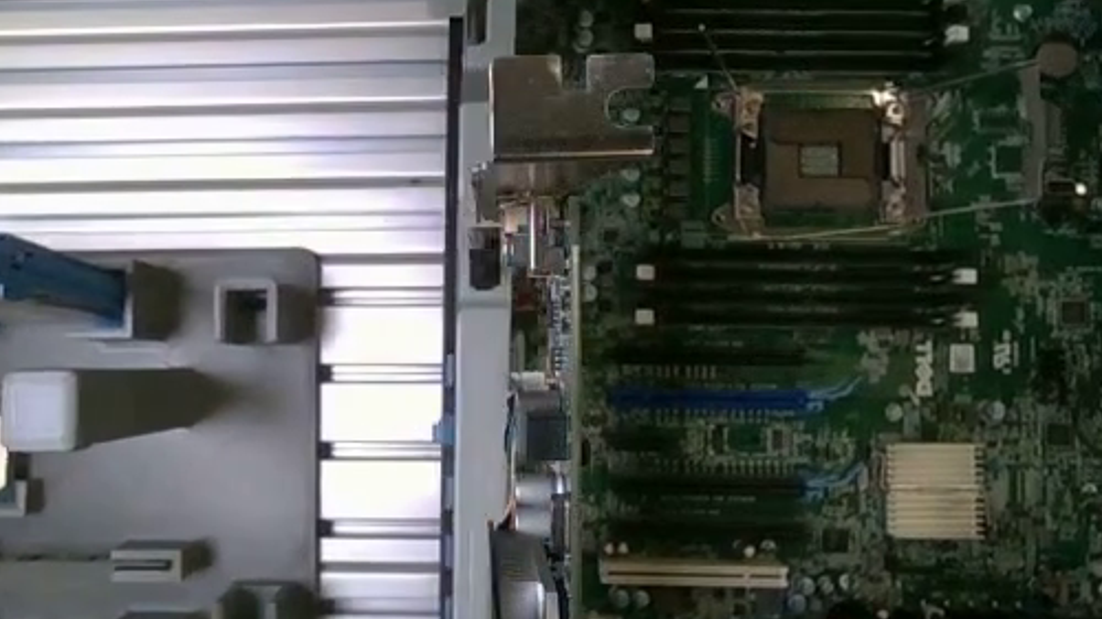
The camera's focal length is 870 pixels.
Input: What's the distance from my viewpoint to the heatsink at pixel (935, 485)? Roughly is fine.
Output: 40 centimetres
Input: gripper aperture needed for the heatsink at pixel (935, 485)? Roughly is fine.
Output: 4 centimetres
